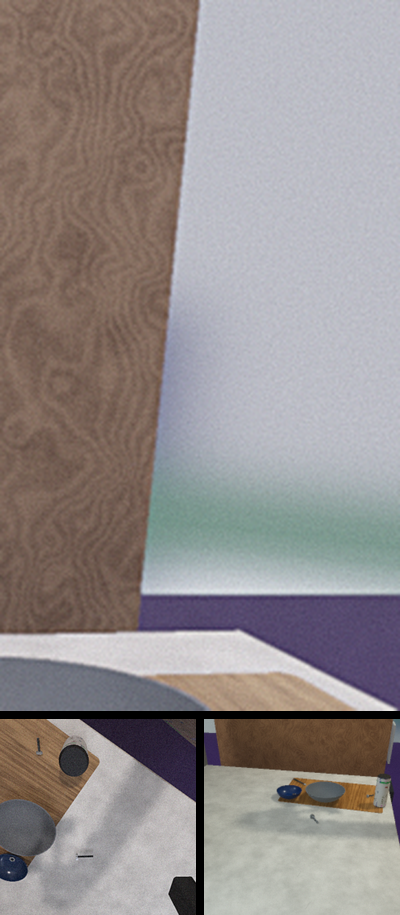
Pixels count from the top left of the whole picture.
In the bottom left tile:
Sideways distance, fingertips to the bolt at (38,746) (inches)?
Left by 3.5 in
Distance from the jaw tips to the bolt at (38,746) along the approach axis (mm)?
About 413 mm
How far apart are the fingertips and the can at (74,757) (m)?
About 0.289 m
